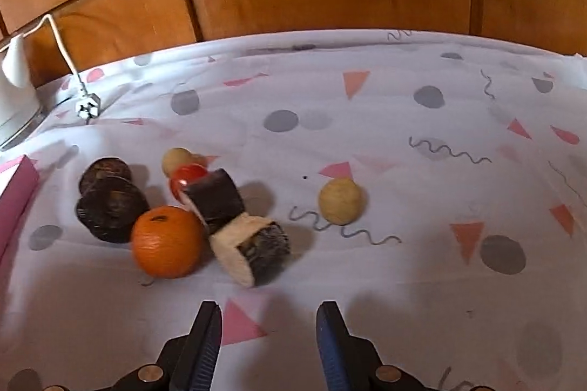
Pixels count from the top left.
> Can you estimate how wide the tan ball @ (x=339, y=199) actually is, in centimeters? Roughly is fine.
3
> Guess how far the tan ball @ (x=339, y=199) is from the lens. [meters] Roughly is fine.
0.18
